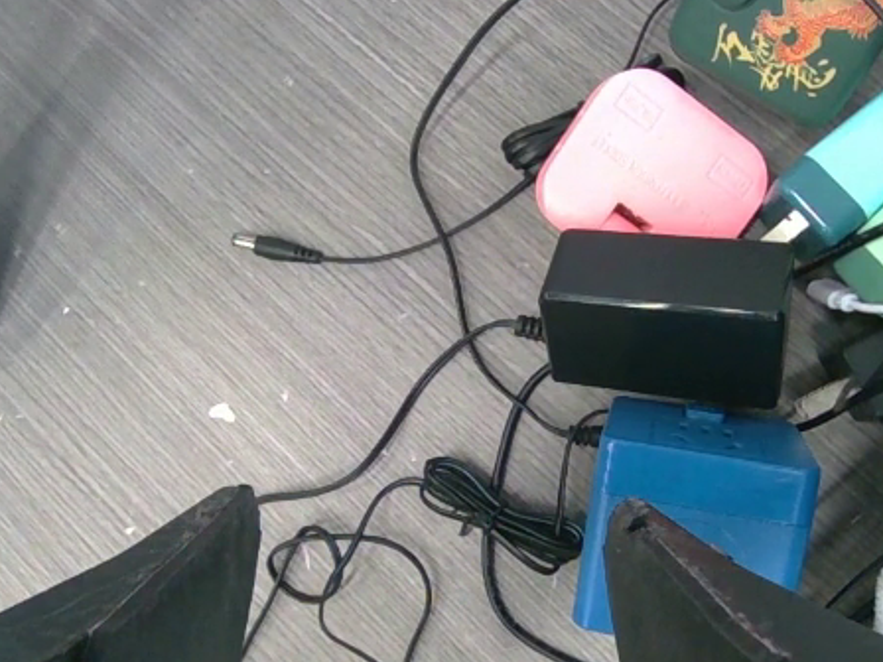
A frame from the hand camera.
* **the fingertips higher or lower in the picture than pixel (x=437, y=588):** higher
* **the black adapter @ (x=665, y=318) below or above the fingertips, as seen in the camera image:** above
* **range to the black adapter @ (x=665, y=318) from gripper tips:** 4.8 inches
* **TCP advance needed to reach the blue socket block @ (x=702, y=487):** 2.0 inches
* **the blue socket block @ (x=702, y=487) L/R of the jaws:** right
